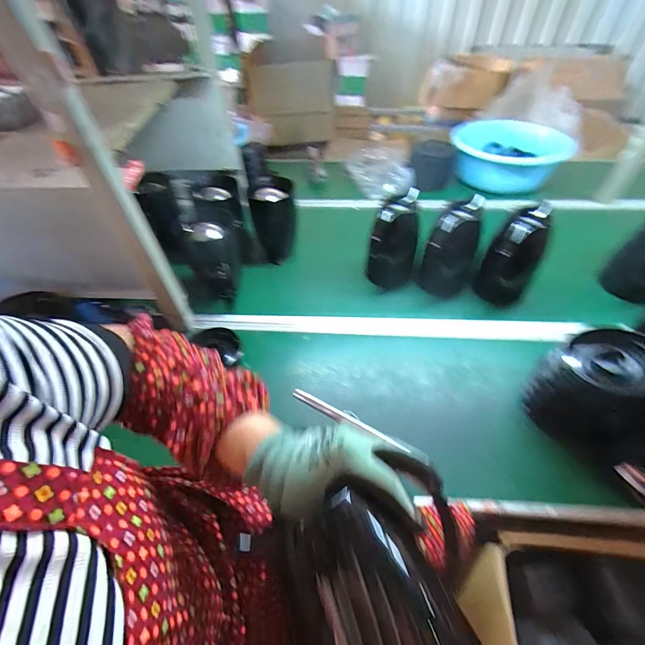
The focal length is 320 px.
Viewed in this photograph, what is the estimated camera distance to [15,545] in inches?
6.91

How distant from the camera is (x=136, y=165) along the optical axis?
0.519m

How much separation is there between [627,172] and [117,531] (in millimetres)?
1429

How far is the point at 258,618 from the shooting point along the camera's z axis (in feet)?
1.149

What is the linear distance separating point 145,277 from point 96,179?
0.207 metres

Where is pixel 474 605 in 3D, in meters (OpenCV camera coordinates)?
(0.219, 0.408, 0.458)

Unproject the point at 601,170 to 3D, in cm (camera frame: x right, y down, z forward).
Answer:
(97.6, -53.4, 111.1)

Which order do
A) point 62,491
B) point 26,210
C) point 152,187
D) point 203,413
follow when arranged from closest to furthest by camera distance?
point 62,491 → point 203,413 → point 26,210 → point 152,187

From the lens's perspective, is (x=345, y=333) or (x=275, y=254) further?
(x=275, y=254)

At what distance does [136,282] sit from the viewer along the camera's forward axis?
2.167ft

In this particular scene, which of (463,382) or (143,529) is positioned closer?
(143,529)

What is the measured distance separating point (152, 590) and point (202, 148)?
41.24 inches

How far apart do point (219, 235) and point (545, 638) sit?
85.9 cm

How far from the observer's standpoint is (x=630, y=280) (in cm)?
75.8

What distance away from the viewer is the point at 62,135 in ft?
1.412

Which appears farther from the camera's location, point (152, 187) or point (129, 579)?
point (152, 187)

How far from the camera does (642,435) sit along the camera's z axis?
0.451m

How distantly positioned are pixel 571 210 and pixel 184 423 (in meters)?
1.169

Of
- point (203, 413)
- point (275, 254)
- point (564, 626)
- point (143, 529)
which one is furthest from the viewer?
point (275, 254)

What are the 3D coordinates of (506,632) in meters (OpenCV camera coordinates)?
(0.250, 0.419, 0.430)

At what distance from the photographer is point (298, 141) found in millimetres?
1737

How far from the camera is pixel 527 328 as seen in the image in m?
0.692

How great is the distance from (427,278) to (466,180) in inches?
19.56
